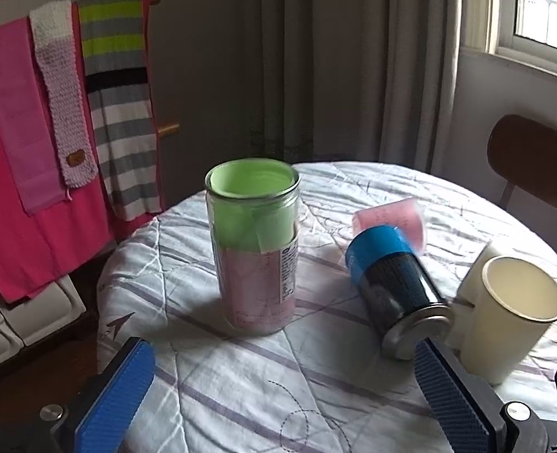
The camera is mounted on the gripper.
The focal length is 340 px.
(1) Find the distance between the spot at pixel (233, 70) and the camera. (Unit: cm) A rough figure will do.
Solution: 140 cm
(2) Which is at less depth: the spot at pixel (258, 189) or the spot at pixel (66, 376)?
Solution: the spot at pixel (258, 189)
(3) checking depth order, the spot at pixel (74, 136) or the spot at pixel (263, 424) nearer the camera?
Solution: the spot at pixel (263, 424)
